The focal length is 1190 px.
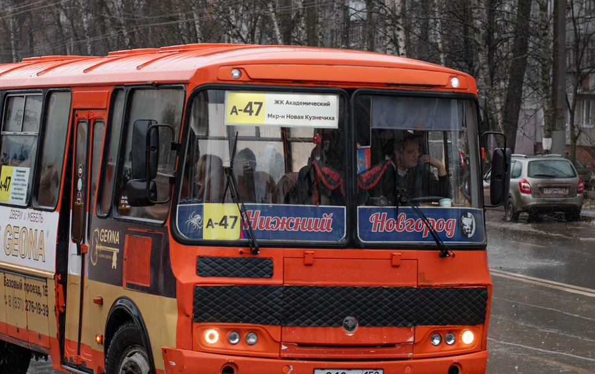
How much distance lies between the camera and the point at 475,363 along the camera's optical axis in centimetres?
730

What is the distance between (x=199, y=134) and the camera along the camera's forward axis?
22.9 feet

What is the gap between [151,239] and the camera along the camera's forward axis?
7.16 metres

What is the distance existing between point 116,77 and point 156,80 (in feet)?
2.17

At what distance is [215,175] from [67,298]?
2045 mm

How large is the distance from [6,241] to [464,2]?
3120 cm

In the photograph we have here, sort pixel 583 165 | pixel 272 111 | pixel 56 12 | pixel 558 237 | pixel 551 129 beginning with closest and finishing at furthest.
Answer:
pixel 272 111 → pixel 558 237 → pixel 551 129 → pixel 583 165 → pixel 56 12

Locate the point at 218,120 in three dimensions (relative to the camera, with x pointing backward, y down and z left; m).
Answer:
(-6.99, -0.39, 0.47)

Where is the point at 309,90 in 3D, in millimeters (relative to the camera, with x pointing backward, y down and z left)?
(-7094, -572, -69)

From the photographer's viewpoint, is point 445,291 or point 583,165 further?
point 583,165

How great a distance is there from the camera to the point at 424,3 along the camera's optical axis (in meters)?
39.8

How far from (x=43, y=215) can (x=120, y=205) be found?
128 cm

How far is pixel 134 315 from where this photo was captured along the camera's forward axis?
23.9 ft

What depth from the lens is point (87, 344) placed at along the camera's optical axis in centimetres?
810

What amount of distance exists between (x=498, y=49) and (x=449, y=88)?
35.0 meters

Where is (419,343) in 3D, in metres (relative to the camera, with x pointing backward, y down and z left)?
(-7.13, 0.94, -0.73)

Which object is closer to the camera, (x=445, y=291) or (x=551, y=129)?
(x=445, y=291)

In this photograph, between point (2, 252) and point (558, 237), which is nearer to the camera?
point (2, 252)

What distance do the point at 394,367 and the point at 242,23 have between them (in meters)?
38.1

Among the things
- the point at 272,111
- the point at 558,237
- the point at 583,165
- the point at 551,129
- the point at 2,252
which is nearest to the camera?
the point at 272,111

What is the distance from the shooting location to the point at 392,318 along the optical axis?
7049mm

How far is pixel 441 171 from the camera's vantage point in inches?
289

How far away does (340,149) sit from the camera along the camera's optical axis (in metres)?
7.09
